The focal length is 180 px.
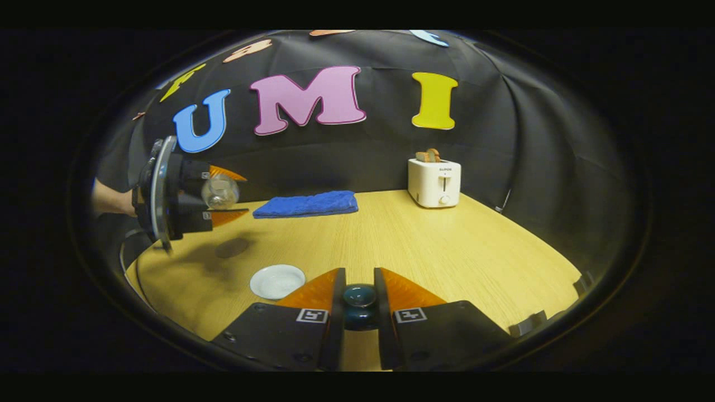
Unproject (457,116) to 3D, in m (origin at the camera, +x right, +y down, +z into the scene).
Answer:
(0.394, -0.400, 0.548)

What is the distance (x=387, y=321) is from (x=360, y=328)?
0.039 meters

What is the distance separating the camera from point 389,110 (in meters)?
0.546

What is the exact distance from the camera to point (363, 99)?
0.520m

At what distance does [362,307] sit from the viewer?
3.84 inches

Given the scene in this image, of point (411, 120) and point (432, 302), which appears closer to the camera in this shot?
point (432, 302)

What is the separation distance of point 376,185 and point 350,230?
32.5 cm

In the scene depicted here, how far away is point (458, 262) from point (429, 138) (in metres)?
0.532

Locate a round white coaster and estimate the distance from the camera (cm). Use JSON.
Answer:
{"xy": [277, 281], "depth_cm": 25.4}

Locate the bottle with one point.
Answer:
(220, 191)

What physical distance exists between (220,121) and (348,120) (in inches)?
20.61

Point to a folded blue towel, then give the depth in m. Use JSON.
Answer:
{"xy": [307, 204], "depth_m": 0.628}

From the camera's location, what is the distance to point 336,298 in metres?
0.093

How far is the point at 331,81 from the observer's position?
0.476m

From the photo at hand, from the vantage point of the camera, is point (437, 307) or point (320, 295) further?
point (320, 295)

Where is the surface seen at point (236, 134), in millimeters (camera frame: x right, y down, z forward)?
(-475, -312, 521)

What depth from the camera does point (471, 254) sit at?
291 millimetres

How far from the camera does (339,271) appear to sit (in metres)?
0.137

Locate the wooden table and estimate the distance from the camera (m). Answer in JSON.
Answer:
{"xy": [447, 251], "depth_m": 0.318}

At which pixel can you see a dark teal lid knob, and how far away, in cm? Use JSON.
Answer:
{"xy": [359, 296], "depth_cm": 10.7}

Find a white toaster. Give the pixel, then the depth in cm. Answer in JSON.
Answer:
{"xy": [434, 182], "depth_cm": 48.1}

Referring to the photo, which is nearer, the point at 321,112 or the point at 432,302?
the point at 432,302

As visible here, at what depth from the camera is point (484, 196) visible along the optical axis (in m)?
0.698
